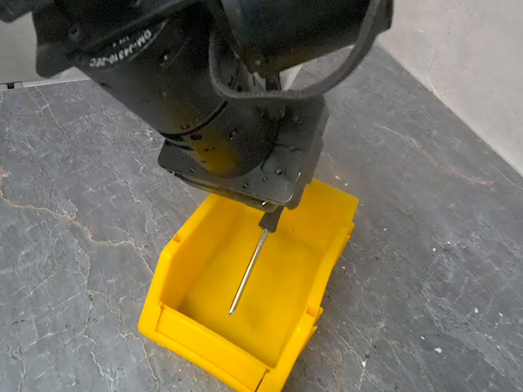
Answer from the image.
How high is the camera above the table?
0.320 m

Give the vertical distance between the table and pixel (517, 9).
0.144 m

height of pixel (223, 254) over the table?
0.000 m

